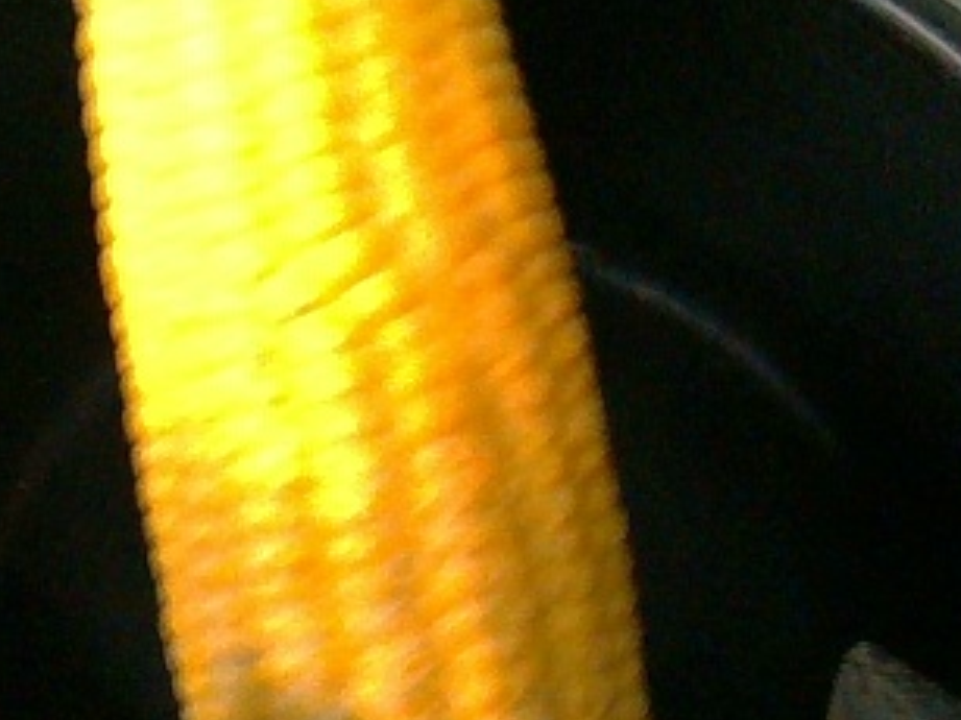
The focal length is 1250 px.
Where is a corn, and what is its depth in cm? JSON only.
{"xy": [380, 502], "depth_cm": 10.2}
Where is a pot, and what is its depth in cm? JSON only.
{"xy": [915, 252], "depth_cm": 14.4}
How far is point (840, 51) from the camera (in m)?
0.132
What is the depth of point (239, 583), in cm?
10.7
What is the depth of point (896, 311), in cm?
15.4
